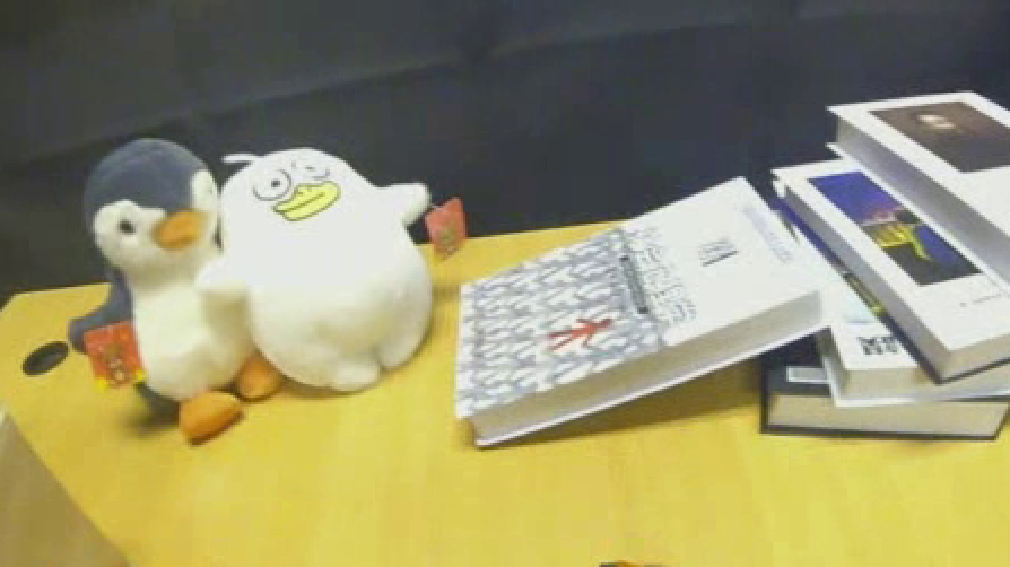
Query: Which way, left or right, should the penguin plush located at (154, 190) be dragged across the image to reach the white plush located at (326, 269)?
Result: right
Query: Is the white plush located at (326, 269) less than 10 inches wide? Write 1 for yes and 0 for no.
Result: 1
